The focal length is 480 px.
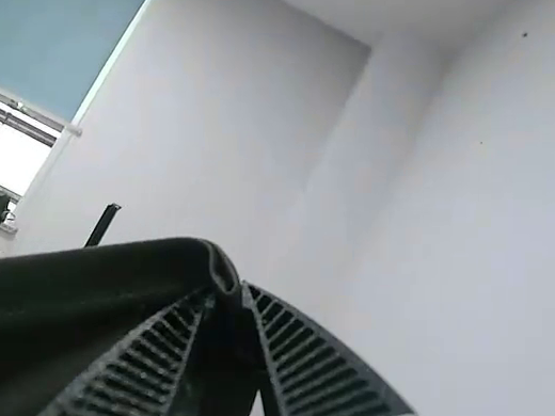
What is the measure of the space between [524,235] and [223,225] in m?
1.088

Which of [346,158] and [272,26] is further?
[272,26]

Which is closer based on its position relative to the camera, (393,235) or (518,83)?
(518,83)

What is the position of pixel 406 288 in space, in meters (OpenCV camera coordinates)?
(0.324, 0.203, 1.238)

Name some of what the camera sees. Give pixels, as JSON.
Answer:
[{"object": "cloth", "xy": [34, 317]}]

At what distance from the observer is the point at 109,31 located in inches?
79.19

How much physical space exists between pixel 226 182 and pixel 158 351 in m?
1.755

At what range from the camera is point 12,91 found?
1915 millimetres

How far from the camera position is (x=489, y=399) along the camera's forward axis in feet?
2.618

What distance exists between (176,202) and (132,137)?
320mm

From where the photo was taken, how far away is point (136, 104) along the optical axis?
6.264 feet

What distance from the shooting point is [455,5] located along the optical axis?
5.583 feet

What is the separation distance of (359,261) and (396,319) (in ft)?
1.419

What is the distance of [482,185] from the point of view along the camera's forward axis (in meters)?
1.154

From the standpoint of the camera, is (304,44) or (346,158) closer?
(346,158)

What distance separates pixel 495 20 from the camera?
1.639 m

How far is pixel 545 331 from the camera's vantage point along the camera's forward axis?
767 millimetres

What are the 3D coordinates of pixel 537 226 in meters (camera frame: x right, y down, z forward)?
(0.476, 0.034, 0.909)
